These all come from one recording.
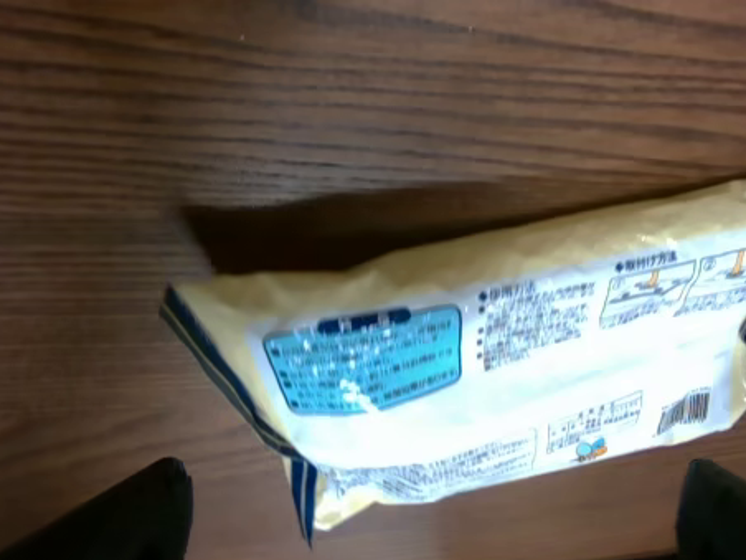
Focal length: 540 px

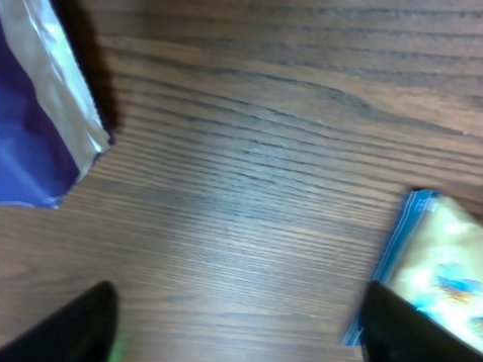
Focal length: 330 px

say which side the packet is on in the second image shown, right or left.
left
